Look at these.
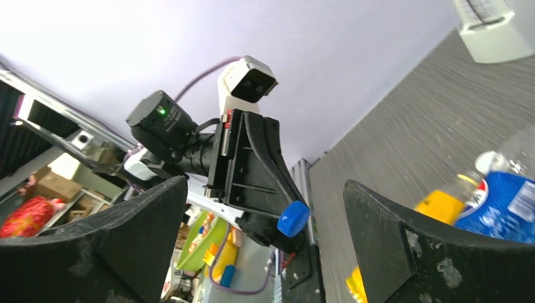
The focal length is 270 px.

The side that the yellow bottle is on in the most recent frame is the right.
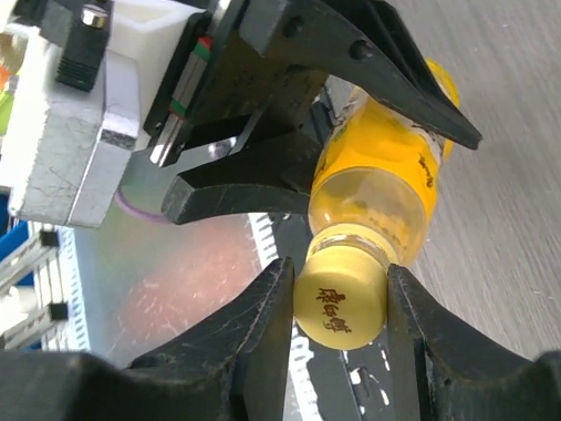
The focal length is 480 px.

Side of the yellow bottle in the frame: right.
